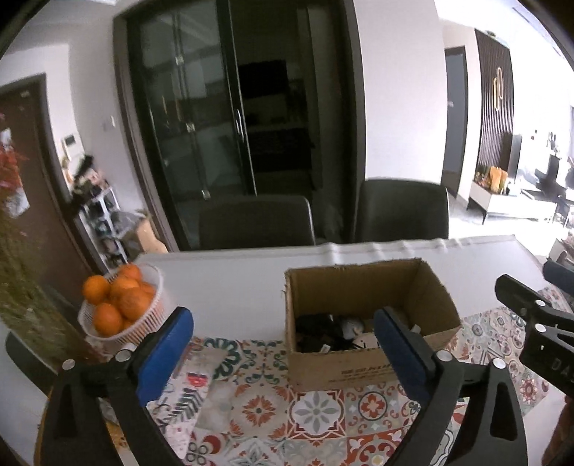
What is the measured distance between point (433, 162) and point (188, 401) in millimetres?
1688

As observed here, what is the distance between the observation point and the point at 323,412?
26.8cm

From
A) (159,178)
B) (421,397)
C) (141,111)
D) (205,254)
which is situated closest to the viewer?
(421,397)

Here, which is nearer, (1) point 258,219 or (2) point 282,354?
(2) point 282,354

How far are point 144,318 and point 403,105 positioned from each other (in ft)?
5.020

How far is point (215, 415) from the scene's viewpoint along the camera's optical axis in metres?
0.267

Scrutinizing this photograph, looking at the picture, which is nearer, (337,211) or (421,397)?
(421,397)

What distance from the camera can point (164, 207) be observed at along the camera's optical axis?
5.278ft

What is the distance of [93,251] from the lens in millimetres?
1387

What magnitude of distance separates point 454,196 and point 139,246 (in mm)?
3659

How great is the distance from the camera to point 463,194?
2.237 meters

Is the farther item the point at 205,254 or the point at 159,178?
the point at 159,178

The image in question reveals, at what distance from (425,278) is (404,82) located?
1271 mm

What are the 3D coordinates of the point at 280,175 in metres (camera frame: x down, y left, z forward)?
(-0.479, 0.049, 1.828)

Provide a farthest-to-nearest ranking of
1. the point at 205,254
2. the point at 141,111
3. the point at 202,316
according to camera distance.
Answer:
the point at 141,111 > the point at 205,254 > the point at 202,316

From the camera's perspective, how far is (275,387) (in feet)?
1.030

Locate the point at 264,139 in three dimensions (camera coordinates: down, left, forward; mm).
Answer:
(-715, 167, 1624)

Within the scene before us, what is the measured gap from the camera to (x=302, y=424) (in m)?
0.253

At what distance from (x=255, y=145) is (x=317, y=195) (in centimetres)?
61.6

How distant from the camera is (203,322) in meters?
0.441

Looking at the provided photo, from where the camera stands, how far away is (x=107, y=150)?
4.038 ft

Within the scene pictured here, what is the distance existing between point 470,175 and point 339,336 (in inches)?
113.38

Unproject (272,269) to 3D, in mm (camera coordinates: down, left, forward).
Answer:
(93, 38, 571)
